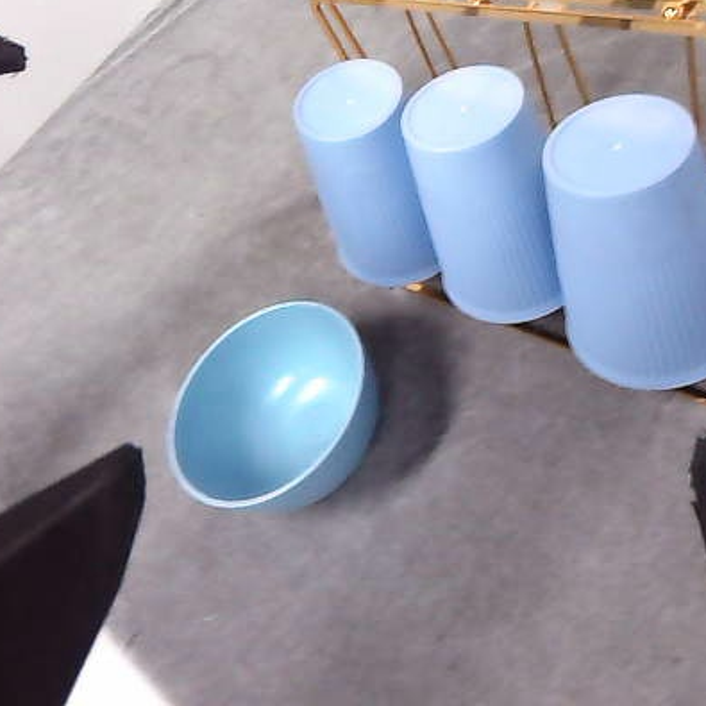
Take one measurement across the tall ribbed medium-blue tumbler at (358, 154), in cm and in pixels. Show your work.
Physical span ≈ 12.1 cm
Edge pixels: (340, 64), (384, 285)
Span in pixels = √((384 - 340)² + (285 - 64)²) = 225 px
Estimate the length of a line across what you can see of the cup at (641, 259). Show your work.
Physical span ≈ 12.3 cm
Edge pixels: (590, 105), (683, 385)
Span in pixels = √((683 - 590)² + (385 - 105)²) = 295 px
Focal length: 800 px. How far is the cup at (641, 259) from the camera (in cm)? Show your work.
Depth = focal length · physical span / span in pixels = 800 · 12.3 / 295 = 33.4 cm
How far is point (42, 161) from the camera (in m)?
0.815
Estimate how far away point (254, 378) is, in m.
0.471
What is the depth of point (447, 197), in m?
0.353
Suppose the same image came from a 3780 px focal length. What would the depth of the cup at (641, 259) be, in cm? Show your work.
Depth = focal length · physical span / span in pixels = 3780 · 12.3 / 295 = 157.6 cm
